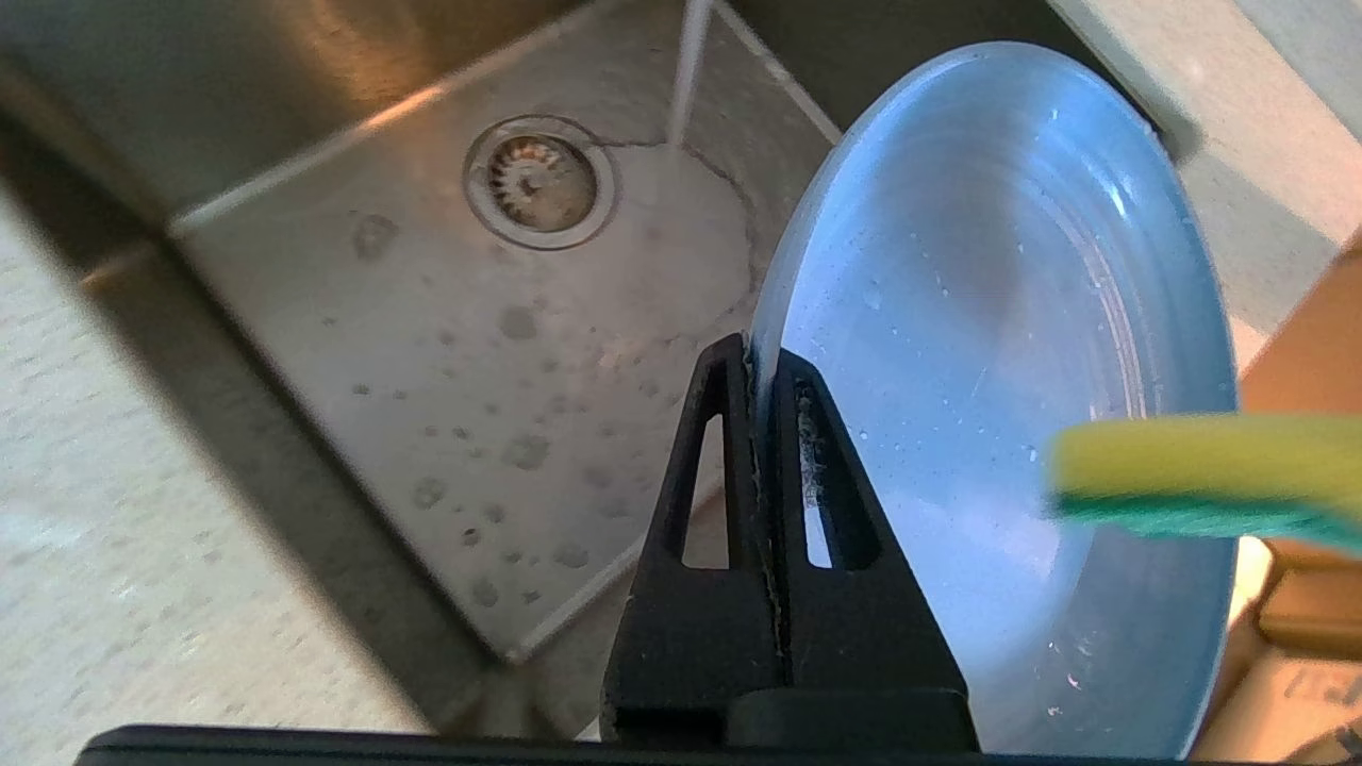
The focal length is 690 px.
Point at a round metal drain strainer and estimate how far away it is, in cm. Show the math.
Position in the image: (536, 173)
Edges: (465, 182), (614, 182)
Size in the image = 614 − 465 = 149 px
Real size ≈ 11.3 cm
Distance = focal length × real size ÷ size in the image = 690 × 11.3 ÷ 149 = 52.3 cm
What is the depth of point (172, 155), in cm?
41.3
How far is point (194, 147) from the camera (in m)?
0.420
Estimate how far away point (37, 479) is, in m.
0.223
